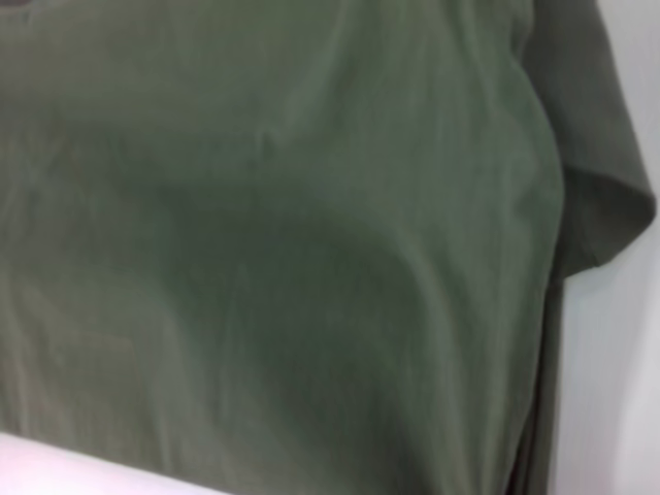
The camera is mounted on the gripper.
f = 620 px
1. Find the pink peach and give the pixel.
Can't see any pink peach.
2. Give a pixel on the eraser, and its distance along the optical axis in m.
No eraser in this image.
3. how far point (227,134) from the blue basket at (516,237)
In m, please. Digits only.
Blue basket not found.
